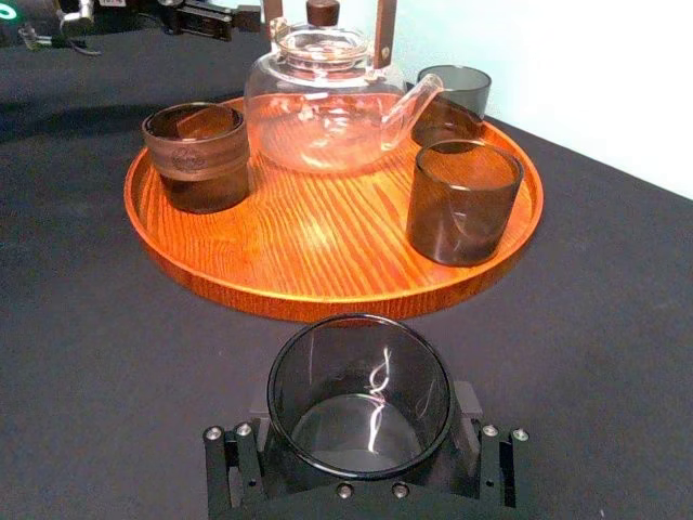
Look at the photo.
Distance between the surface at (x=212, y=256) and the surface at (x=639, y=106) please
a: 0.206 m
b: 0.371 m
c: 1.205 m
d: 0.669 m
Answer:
b
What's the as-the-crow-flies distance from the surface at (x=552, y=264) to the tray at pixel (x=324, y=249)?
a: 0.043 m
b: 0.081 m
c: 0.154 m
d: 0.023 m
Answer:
c
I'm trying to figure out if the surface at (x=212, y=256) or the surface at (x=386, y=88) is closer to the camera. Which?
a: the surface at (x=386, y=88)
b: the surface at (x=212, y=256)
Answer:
b
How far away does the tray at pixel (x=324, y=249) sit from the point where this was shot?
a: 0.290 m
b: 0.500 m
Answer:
a
